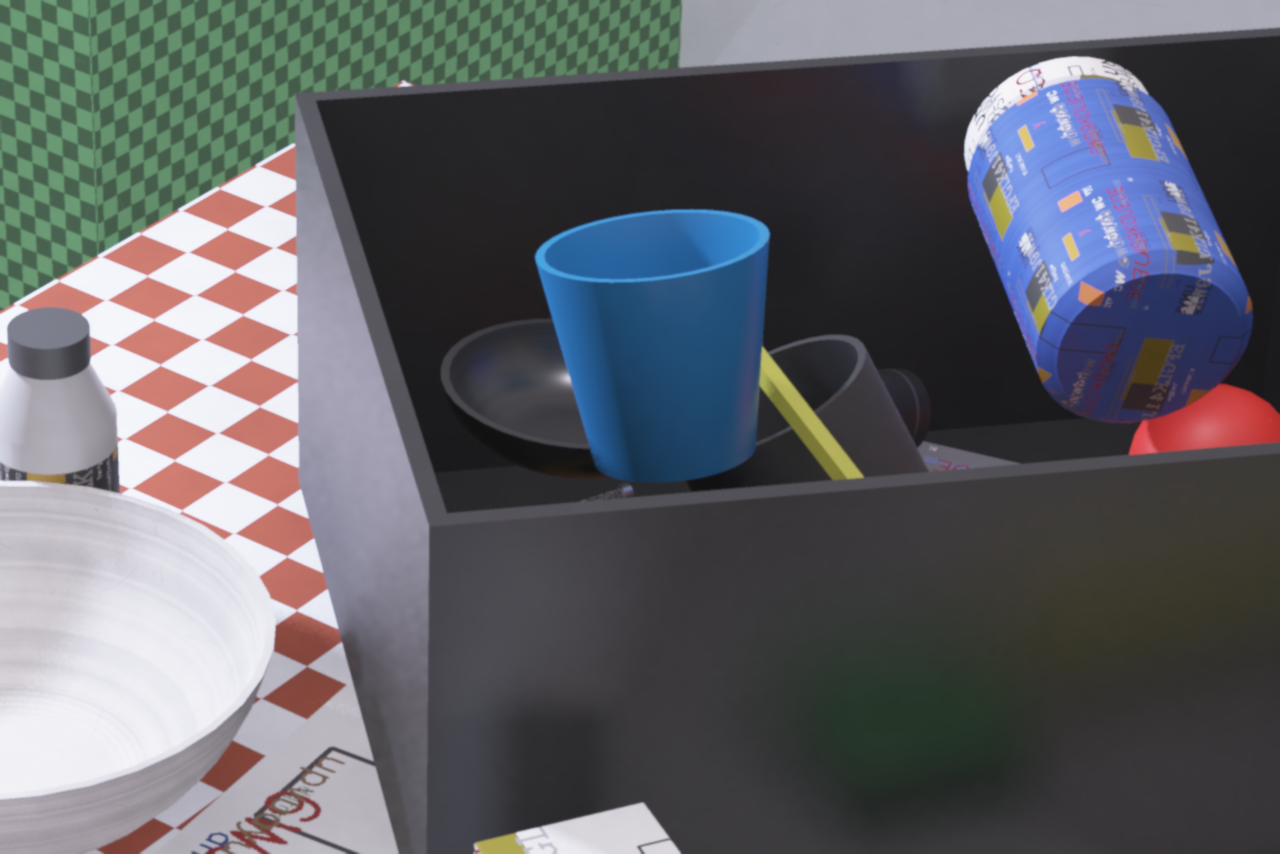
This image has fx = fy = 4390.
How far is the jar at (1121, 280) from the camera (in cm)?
170.7
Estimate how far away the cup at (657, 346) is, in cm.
147.1
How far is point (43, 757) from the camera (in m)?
1.549
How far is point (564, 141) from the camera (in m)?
1.655
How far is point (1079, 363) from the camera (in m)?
1.569
